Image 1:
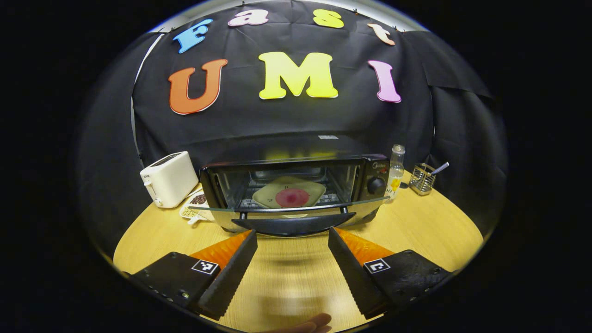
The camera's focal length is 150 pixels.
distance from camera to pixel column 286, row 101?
57.2 centimeters.
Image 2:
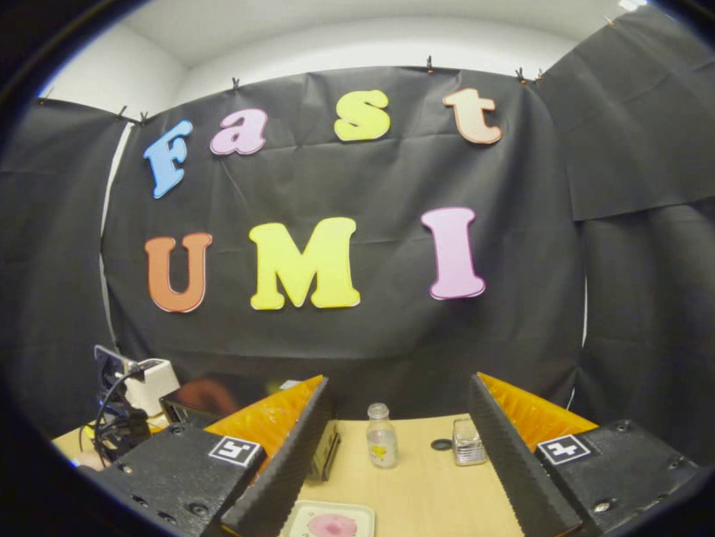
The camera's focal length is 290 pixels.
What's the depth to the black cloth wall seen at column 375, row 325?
80.2 centimeters.
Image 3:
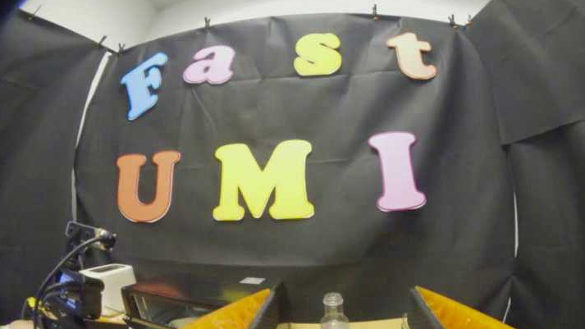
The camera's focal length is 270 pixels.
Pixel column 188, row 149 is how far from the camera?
96.1 centimeters.
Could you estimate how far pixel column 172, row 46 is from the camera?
108.0 centimeters.
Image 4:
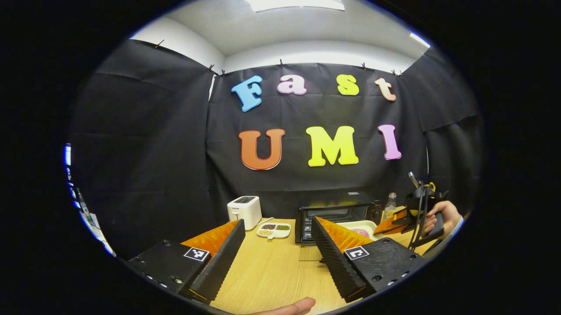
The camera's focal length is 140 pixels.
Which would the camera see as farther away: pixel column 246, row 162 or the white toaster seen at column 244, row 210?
Pixel column 246, row 162.
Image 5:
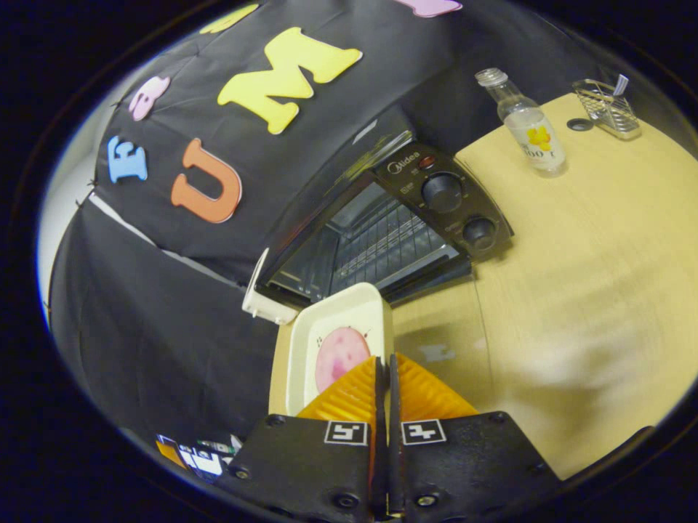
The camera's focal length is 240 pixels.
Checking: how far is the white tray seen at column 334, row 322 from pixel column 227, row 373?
111.4 centimeters.
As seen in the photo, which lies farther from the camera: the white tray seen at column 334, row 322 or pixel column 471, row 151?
Pixel column 471, row 151.
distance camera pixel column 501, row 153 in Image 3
76.2 centimeters.
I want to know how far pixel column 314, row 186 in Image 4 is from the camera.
88.5 centimeters.
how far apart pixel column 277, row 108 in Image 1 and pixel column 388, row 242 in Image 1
65.2 centimeters.
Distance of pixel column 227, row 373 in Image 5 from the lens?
94.6 centimeters.
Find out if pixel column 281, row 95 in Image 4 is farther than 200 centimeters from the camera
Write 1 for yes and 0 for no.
0
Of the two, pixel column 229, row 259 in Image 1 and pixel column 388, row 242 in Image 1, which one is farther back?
Pixel column 388, row 242 in Image 1.
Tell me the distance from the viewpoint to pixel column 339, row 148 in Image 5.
56.1 centimeters.
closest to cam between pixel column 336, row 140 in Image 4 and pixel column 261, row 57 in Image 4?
Pixel column 336, row 140 in Image 4.
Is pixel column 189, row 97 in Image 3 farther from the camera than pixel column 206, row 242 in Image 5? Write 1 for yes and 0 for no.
1
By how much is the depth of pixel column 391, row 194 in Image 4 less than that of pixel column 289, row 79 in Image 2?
38.2 centimeters.
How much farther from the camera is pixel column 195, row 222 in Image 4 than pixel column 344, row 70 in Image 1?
22.4 centimeters.
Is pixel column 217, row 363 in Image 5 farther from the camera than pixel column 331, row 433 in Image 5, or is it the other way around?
Pixel column 217, row 363 in Image 5.
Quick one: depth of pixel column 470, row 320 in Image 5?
24.9 centimeters.
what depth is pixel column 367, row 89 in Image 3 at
92.9 centimeters.
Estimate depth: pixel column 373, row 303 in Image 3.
71.2 centimeters.
